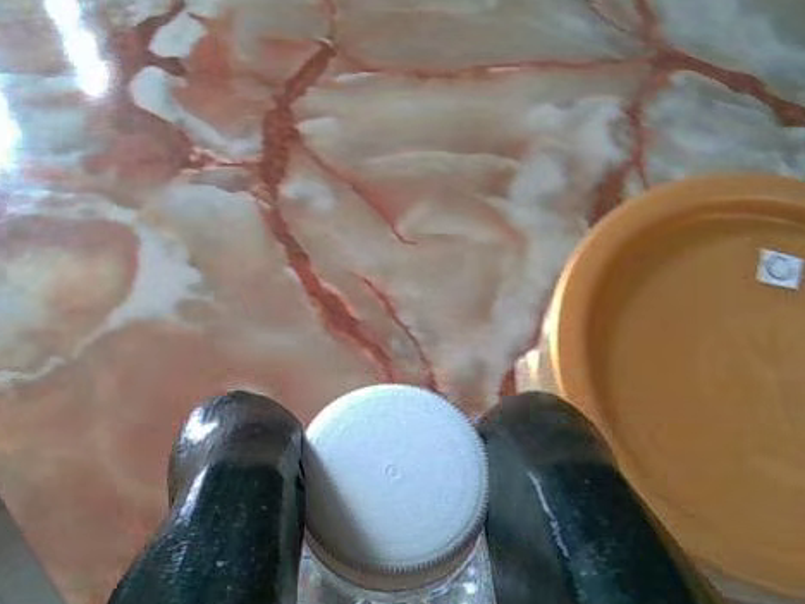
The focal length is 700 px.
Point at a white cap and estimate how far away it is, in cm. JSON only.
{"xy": [396, 477], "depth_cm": 9.5}
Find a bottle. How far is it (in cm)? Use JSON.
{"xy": [396, 592], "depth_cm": 9.6}
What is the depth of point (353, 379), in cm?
23.3
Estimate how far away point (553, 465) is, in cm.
7.7
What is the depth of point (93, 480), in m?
0.22
